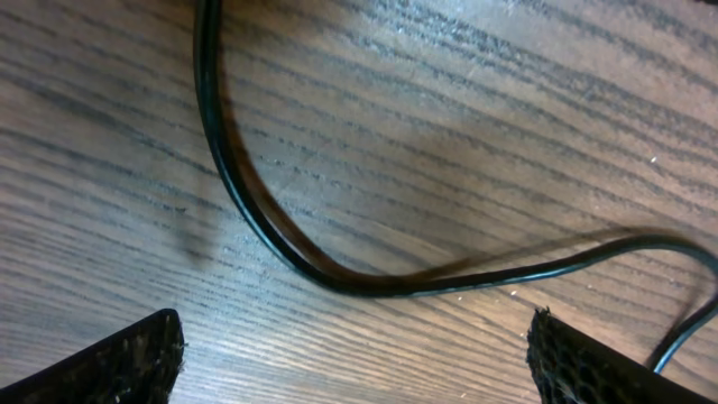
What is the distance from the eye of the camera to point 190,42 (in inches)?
2.95

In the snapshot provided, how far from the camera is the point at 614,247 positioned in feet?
0.390

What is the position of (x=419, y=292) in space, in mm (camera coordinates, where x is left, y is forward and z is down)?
(-19, 119, 29)

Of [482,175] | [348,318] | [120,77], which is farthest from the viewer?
[348,318]

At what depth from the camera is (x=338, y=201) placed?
3.92 inches

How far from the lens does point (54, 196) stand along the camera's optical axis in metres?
0.090

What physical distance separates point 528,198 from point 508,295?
41 millimetres

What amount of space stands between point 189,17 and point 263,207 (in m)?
0.047

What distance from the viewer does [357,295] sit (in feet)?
0.386

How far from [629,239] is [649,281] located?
2.7 centimetres

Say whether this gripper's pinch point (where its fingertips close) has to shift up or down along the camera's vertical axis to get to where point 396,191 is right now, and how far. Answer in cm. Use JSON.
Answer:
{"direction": "up", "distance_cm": 3.7}

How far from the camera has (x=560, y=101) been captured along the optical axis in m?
0.091

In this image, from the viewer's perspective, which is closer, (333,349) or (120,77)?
(120,77)

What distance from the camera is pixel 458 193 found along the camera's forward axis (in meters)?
0.102

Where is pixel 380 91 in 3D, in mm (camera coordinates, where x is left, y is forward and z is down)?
(-5, 85, -26)

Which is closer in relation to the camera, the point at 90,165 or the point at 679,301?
the point at 90,165

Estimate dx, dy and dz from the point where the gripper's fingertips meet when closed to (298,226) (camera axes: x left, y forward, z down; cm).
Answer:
(1.6, 0.7, -2.7)

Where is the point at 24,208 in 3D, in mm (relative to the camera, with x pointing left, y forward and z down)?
(84, 91, 1)

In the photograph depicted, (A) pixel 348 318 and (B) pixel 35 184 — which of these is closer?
(B) pixel 35 184

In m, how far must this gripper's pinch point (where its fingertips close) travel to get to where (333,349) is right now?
0.044

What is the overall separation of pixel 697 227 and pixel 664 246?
12mm

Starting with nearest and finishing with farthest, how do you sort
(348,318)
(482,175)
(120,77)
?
(120,77)
(482,175)
(348,318)

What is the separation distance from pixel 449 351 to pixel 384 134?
0.096 m

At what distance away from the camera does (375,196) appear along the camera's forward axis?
3.93 inches

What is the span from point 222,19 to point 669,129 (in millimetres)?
116

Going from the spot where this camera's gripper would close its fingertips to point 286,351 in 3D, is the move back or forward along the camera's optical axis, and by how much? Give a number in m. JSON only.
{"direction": "forward", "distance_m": 0.036}

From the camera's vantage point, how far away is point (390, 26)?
7.7cm
